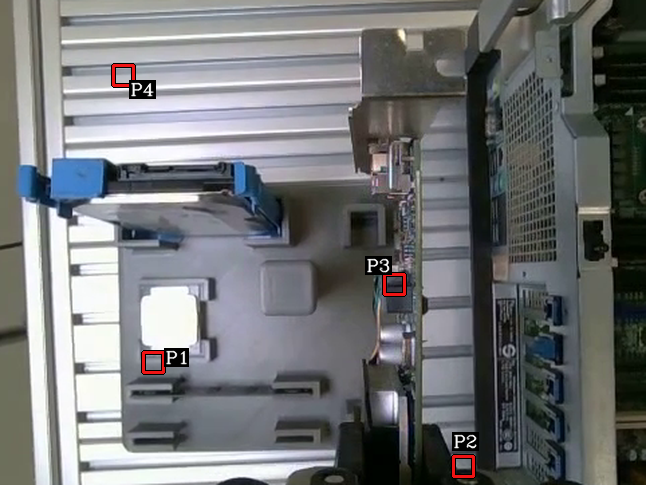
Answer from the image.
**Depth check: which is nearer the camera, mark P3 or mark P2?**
mark P3

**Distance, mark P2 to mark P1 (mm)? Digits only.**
254

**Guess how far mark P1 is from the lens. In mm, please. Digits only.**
404

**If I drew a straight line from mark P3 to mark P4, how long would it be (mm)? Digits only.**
355

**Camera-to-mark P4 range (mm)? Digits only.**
438

